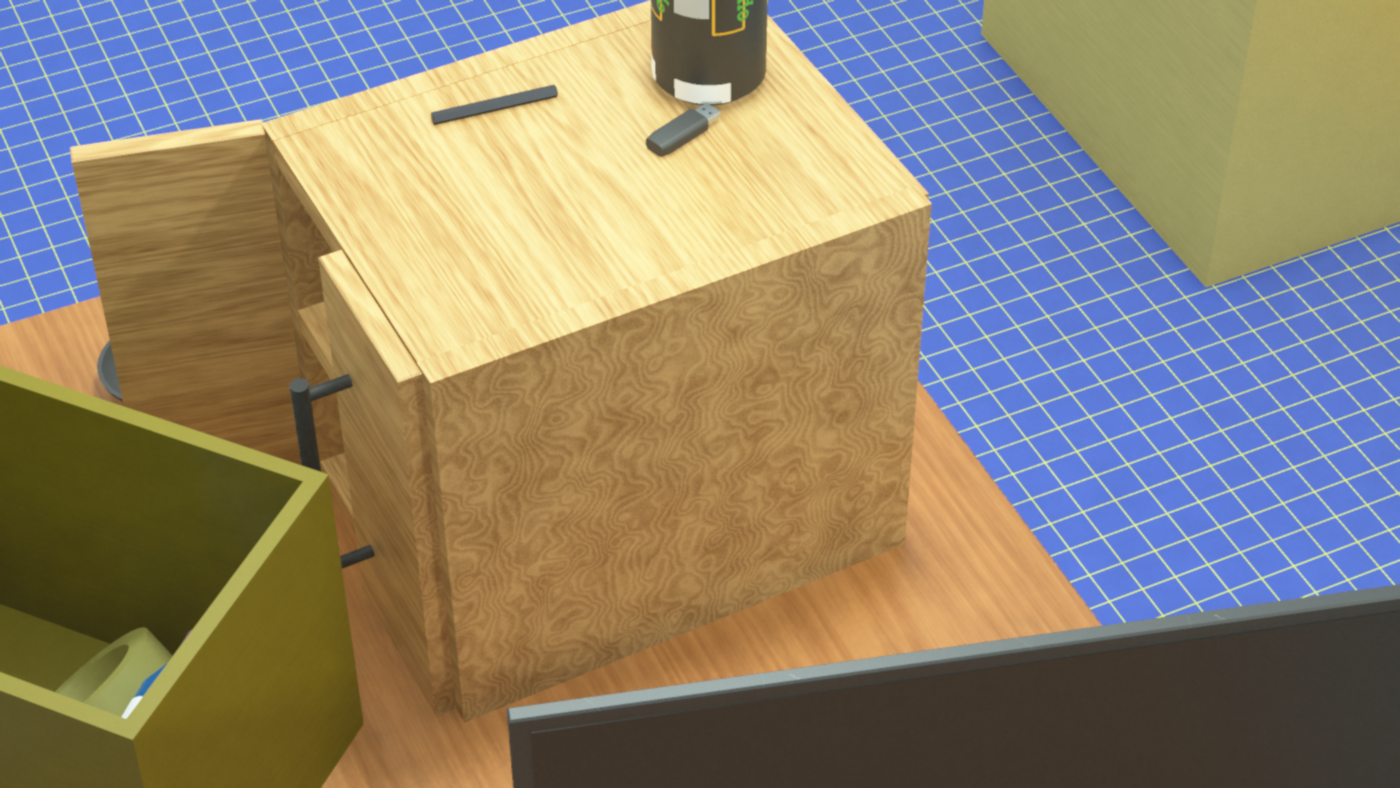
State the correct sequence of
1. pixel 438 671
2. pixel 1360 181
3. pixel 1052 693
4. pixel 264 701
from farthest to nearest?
pixel 1360 181
pixel 438 671
pixel 264 701
pixel 1052 693

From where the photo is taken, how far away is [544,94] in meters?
1.60

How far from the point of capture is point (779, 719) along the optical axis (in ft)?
3.78

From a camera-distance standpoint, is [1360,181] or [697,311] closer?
[697,311]

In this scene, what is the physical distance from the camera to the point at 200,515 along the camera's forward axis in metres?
1.54

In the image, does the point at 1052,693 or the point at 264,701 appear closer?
the point at 1052,693

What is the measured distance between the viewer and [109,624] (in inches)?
65.57

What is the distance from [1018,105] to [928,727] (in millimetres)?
2344

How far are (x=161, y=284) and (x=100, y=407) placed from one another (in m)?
0.15

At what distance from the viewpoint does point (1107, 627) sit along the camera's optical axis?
1.16 meters

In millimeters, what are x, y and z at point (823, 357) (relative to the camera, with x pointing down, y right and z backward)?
(-21, 72, -1581)

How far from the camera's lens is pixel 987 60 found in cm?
350.8

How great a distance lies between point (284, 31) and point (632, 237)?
2.13 metres

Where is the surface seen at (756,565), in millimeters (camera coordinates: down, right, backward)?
(107, 35, -1681)

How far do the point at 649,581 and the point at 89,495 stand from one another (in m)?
0.34

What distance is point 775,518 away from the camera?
1.66m

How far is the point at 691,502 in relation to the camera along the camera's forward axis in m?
1.61

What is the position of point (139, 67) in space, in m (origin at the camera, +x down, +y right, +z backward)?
(-0.423, -0.726, -3.499)

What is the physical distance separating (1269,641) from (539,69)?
0.64m

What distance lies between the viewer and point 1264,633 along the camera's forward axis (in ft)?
3.84

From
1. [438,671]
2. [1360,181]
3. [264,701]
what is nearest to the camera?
[264,701]

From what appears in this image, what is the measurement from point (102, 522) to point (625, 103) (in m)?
0.40
